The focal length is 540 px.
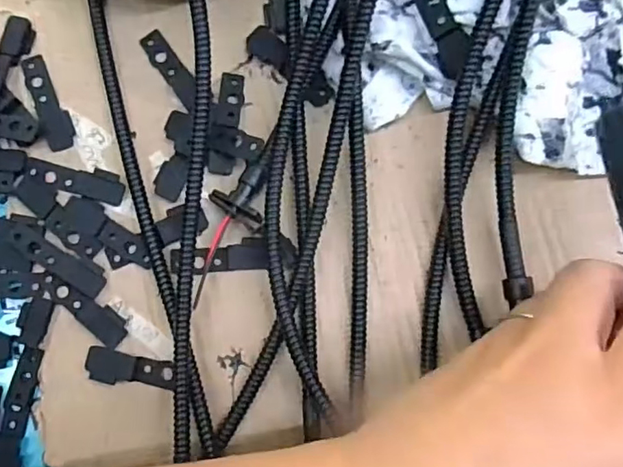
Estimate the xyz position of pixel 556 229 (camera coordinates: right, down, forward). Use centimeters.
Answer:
(11.8, -0.1, 29.1)

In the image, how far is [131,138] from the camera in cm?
26.9

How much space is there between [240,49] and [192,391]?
17.4 cm

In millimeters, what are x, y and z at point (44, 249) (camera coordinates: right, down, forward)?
(-132, 8, 253)

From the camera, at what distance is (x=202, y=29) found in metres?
0.246

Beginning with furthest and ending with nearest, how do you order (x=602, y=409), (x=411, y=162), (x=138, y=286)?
(x=411, y=162), (x=138, y=286), (x=602, y=409)

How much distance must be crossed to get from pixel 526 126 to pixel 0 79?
26.0cm

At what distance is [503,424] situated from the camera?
0.548 feet

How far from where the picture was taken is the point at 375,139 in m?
0.287

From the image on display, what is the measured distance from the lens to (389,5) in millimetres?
276

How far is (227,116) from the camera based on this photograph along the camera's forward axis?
0.894 ft

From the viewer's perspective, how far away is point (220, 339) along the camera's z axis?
260mm

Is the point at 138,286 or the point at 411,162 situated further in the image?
the point at 411,162

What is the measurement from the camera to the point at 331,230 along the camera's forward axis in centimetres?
27.8

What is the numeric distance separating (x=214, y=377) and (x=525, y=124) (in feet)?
0.615

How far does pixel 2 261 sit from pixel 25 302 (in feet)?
0.077

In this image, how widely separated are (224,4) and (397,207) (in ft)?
0.459

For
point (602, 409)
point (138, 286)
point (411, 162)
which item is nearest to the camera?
point (602, 409)

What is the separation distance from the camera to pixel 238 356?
26.0 centimetres

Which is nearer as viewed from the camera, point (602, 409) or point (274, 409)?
point (602, 409)

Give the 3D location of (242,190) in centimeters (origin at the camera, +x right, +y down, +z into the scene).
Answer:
(-3.4, -2.0, 26.0)

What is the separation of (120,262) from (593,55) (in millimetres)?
252
